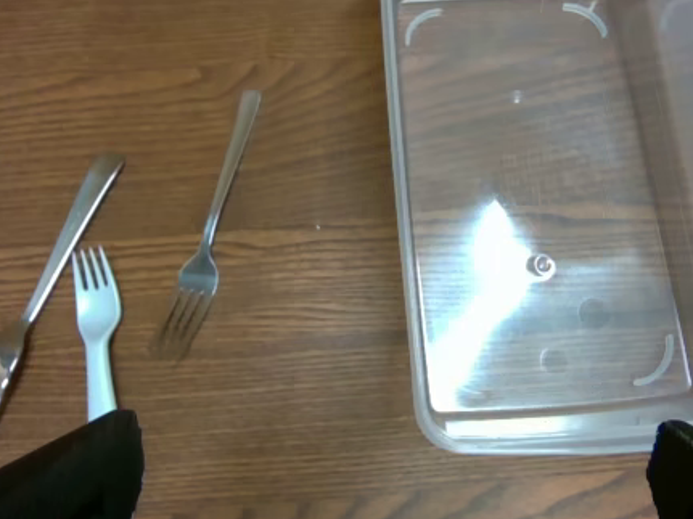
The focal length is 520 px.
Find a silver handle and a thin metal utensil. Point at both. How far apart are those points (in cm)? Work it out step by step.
Silver handle: pixel (105, 167), depth ≈ 33.5 cm
Thin metal utensil: pixel (198, 273), depth ≈ 31.8 cm
Difference in the image plane ≈ 9.5 cm
Depth difference = 33.5 - 31.8 = 1.7 cm
Total distance = √(difference in the image plane² + depth difference²) = √(9.5² + 1.7²) = 9.7 cm
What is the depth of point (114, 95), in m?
0.351
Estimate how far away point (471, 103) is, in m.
0.357
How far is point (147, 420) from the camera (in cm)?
29.4
